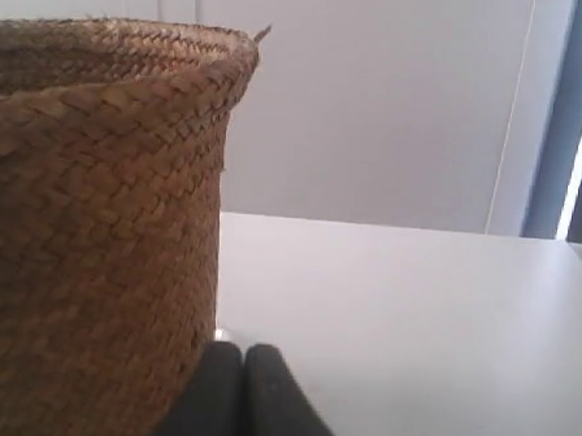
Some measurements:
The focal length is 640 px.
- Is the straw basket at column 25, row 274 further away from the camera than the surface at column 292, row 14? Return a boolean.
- False
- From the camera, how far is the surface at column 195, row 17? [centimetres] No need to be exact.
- 116 cm.
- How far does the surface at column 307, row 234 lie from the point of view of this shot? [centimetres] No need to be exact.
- 71 cm.
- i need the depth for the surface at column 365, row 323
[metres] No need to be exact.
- 0.54 m.
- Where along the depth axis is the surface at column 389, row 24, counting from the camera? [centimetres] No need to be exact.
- 115 cm.
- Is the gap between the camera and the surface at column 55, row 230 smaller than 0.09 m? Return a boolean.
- False
